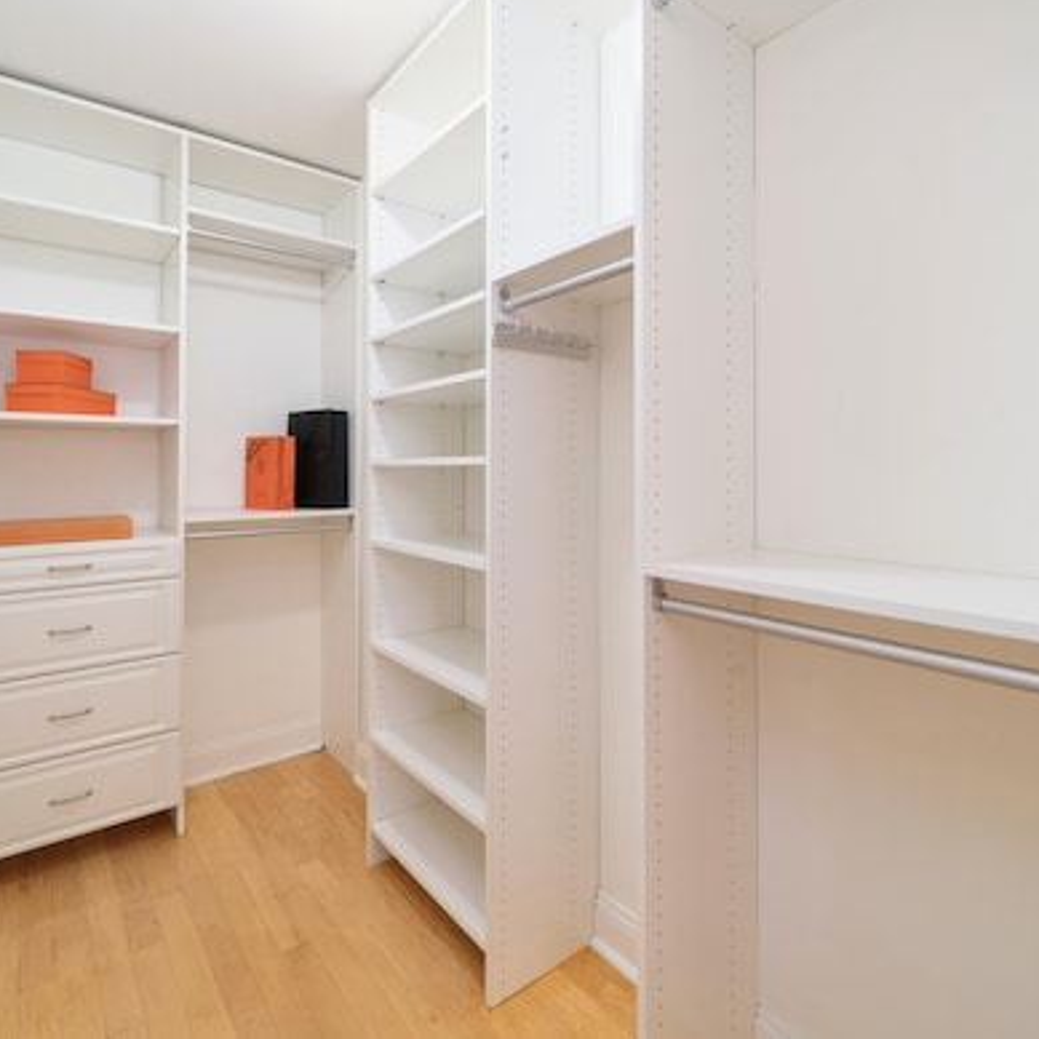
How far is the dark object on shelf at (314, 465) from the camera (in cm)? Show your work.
Endpoints: (318, 409), (318, 509)
True size ≈ 39.5 cm
Size in pixels = 509 − 409 = 100 px
Focal length ≈ 620 px
Depth = focal length × true size ÷ size in pixels = 620 × 39.5 ÷ 100 = 244.9 cm
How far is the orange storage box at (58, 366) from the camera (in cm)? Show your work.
Endpoints: (13, 365), (93, 371)
True size ≈ 25.2 cm
Size in pixels = √((93 − 13)² + (371 − 365)²) = 80 px
Depth = focal length × true size ÷ size in pixels = 620 × 25.2 ÷ 80 = 195.3 cm
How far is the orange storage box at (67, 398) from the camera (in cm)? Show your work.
Endpoints: (3, 397), (116, 402)
True size ≈ 35.5 cm
Size in pixels = √((116 − 3)² + (402 − 397)²) = 113 px
Depth = focal length × true size ÷ size in pixels = 620 × 35.5 ÷ 113 = 194.8 cm
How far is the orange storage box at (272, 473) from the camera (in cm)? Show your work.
Endpoints: (269, 434), (269, 511)
True size ≈ 30.2 cm
Size in pixels = 511 − 434 = 77 px
Depth = focal length × true size ÷ size in pixels = 620 × 30.2 ÷ 77 = 243.2 cm
